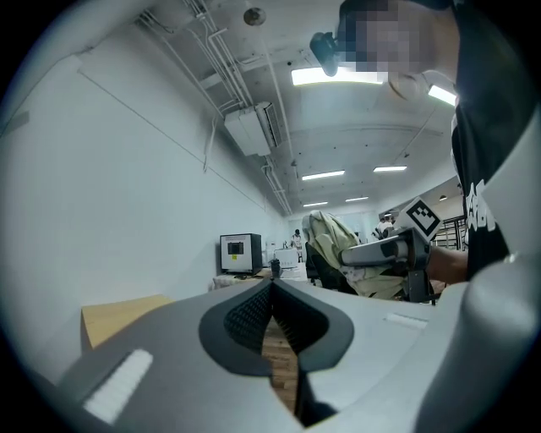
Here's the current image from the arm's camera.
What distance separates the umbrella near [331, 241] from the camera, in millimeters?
198 millimeters.

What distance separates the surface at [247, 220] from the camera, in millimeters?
2655 millimeters.

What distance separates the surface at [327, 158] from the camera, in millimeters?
4120 millimeters.

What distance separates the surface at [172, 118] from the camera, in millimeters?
942 millimeters.

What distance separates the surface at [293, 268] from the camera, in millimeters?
1573 millimeters.

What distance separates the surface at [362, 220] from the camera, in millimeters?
5768 millimeters.

